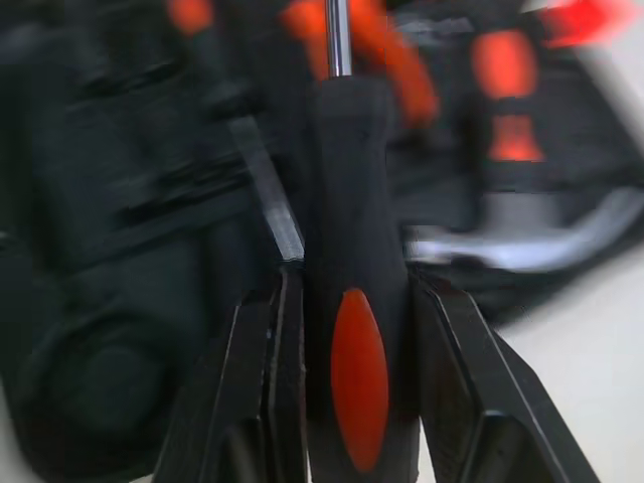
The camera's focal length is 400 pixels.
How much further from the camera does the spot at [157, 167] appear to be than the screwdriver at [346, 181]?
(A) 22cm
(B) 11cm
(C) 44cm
(B)
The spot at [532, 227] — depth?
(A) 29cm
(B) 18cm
(B)
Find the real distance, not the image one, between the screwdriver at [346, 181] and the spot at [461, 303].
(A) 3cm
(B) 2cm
(A)
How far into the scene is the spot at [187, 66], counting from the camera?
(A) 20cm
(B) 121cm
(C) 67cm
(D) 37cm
(A)
